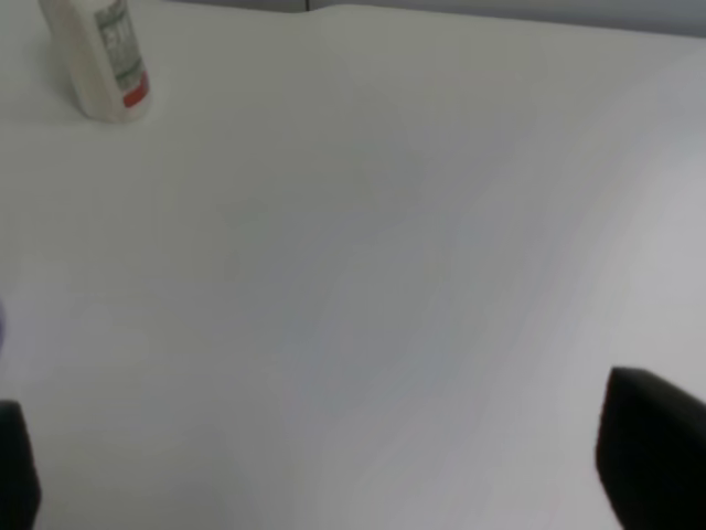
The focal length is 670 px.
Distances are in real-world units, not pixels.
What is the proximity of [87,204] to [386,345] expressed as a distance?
0.784 ft

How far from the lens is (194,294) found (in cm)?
43.8

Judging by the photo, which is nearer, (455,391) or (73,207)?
(455,391)

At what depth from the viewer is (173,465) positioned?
376mm

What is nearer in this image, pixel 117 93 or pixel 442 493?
pixel 442 493

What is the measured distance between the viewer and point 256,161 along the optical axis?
0.502 metres

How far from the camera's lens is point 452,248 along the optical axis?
1.487 ft

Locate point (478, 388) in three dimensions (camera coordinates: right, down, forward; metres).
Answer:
(0.069, 0.064, 0.397)

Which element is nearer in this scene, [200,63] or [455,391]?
[455,391]

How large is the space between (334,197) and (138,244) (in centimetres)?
13.8

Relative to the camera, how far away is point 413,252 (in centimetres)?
45.3

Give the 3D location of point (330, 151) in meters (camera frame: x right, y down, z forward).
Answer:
(-0.022, -0.094, 0.500)

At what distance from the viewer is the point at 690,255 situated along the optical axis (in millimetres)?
447

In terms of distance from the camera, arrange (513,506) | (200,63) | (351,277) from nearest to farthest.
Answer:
(513,506) → (351,277) → (200,63)

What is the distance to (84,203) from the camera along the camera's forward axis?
48.4 cm

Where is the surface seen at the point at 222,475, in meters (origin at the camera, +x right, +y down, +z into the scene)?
(-0.075, 0.107, 0.372)

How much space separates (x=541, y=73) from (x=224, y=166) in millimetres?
263

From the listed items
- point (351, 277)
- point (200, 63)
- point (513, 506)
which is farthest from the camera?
point (200, 63)

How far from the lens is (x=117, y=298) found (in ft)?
1.435

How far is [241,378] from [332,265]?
0.093 meters

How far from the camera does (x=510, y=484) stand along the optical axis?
0.365 m

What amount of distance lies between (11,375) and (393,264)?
242 millimetres

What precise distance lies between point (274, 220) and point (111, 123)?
16.6cm
